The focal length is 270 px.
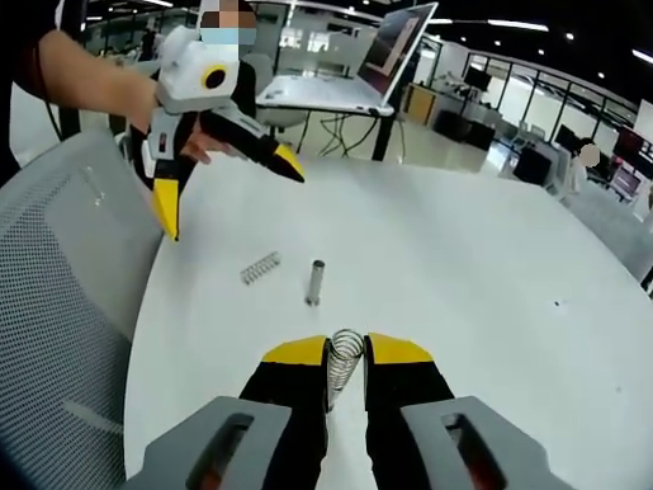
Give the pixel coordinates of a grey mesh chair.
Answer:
(37,302)

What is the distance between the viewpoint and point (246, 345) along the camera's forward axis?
0.765 ft

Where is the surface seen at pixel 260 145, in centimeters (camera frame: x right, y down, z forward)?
(-7.2, -10.6, 26.9)

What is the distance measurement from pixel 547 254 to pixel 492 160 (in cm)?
460.5

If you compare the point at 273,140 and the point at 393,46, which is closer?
the point at 273,140

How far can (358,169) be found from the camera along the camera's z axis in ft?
1.92

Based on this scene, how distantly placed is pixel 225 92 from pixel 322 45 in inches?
211.95

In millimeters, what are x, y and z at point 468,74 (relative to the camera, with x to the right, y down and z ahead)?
(2505, -2972, 3550)

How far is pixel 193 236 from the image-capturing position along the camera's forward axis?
0.33 metres

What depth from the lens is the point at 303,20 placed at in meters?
3.90

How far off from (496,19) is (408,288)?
5942 mm

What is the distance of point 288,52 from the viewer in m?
4.19

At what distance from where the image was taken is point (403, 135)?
383.1 cm

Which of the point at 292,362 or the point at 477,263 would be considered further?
the point at 477,263

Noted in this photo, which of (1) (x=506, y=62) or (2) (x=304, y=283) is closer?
(2) (x=304, y=283)

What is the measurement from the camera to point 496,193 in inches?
25.88

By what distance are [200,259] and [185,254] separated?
0.02 metres

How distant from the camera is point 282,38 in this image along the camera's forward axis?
404.7 centimetres
